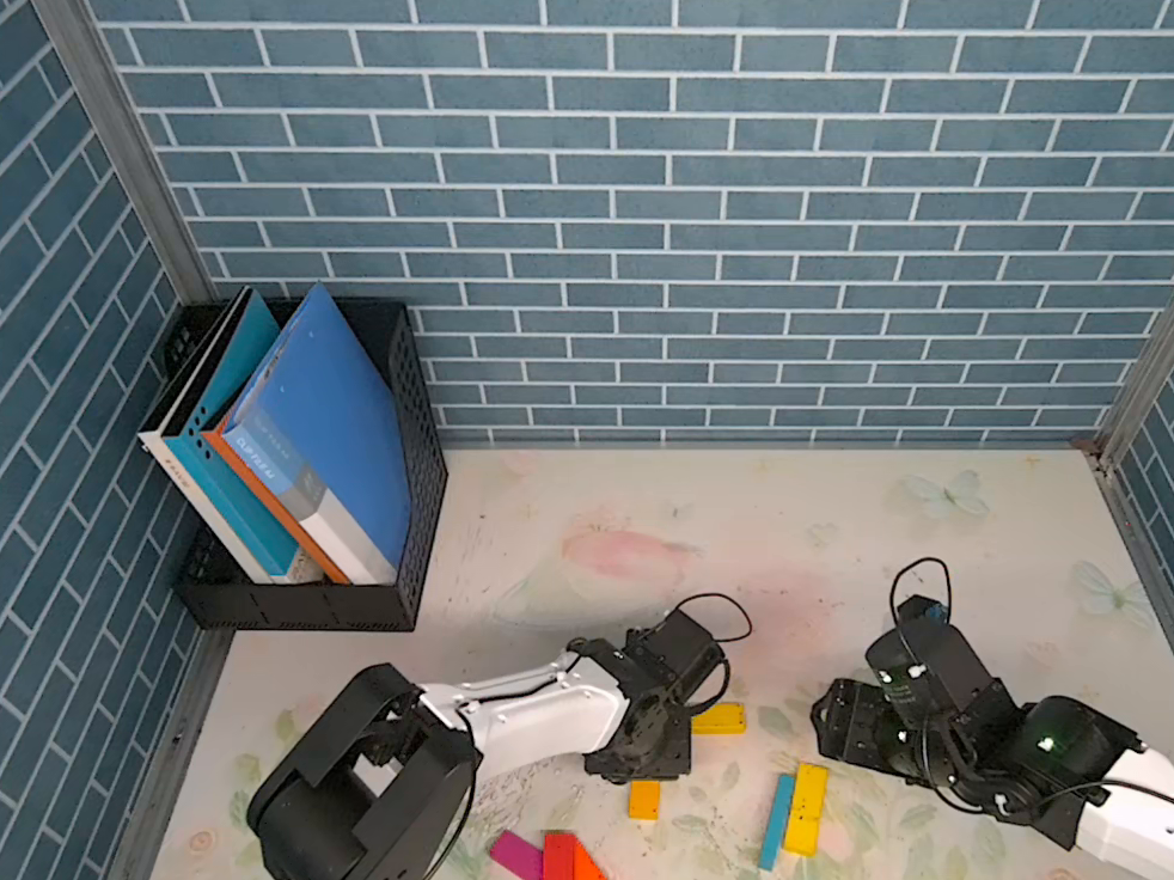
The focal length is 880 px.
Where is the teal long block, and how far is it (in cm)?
(781, 806), 88.2 cm
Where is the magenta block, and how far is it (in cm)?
(508, 851), 87.2 cm
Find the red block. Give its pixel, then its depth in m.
(560, 872), 0.843 m
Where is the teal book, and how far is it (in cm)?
(177, 433), 81.4 cm
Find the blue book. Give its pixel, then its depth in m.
(324, 409), 0.979 m
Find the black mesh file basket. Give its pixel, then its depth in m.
(214, 582), 1.053 m
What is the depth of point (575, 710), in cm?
61.6
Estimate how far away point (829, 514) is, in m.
1.174
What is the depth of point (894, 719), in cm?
69.2
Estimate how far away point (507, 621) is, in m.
1.061
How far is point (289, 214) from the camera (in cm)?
99.8
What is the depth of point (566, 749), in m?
0.636
